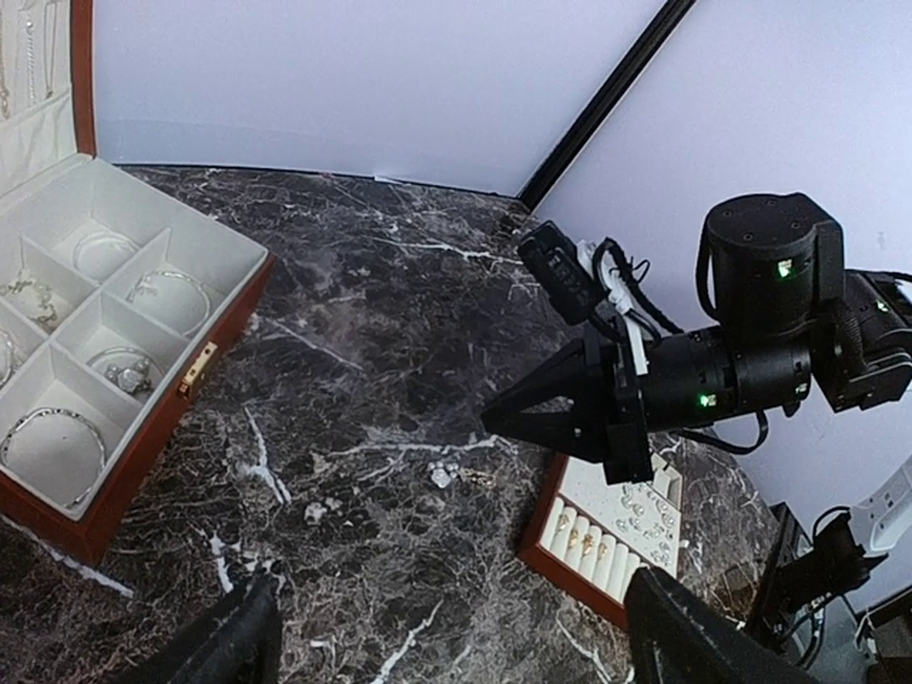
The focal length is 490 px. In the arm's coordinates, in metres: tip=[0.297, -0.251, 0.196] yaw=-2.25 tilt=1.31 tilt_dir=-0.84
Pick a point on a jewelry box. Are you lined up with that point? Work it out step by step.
Jewelry box: pixel (593, 530)
Spot straight below the gripper: below the picture
Gap right in the picture ≈ 0.227 m
Gap up in the picture ≈ 0.141 m
Picture right, in the arm's axes = (cos(yaw), sin(yaw)) = (cos(-2.25), sin(-2.25)) = (-0.628, -0.778)
Picture up, in the arm's axes = (-sin(yaw), cos(yaw)) = (0.778, -0.628)
Move = gap right × picture right + gap up × picture up = 0.227 × (-0.628, -0.778) + 0.141 × (0.778, -0.628) = (-0.033, -0.265) m
Goal = tip + move = (0.297, -0.251) + (-0.033, -0.265) = (0.264, -0.516) m
Length of the move = √((-0.033)² + (-0.265)²) = 0.267 m
Lined up (within 0.02 m)? 0.267 ≥ 0.02, so no
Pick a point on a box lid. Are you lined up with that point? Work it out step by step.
Box lid: pixel (54, 117)
Spot straight below the gripper: below the picture
Gap right in the picture ≈ -0.272 m
Gap up in the picture ≈ 0.253 m
Picture right, in the arm's axes = (cos(yaw), sin(yaw)) = (cos(-2.25), sin(-2.25)) = (-0.628, -0.778)
Picture up, in the arm's axes = (-sin(yaw), cos(yaw)) = (0.778, -0.628)
Move = gap right × picture right + gap up × picture up = -0.272 × (-0.628, -0.778) + 0.253 × (0.778, -0.628) = (0.368, 0.053) m
Goal = tip + move = (0.297, -0.251) + (0.368, 0.053) = (0.665, -0.198) m
Length of the move = √(0.368² + 0.053²) = 0.372 m
Lined up (within 0.02 m)? 0.372 ≥ 0.02, so no
